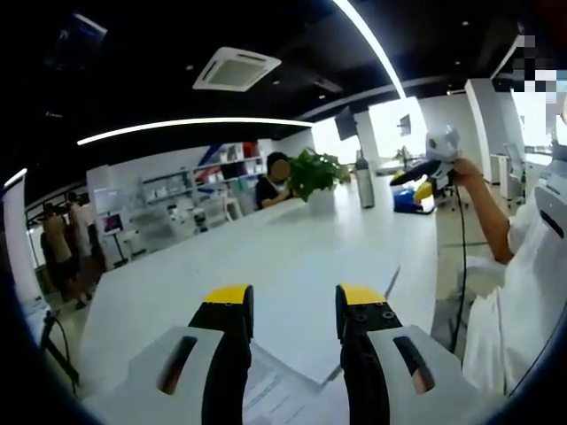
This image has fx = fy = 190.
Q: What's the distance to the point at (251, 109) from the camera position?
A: 419.2cm
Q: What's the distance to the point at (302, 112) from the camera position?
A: 533.9cm
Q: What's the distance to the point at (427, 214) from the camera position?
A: 55.9cm
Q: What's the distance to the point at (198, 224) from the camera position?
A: 282.7cm
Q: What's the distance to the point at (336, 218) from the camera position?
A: 82.1cm
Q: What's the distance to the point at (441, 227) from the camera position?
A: 192.1cm
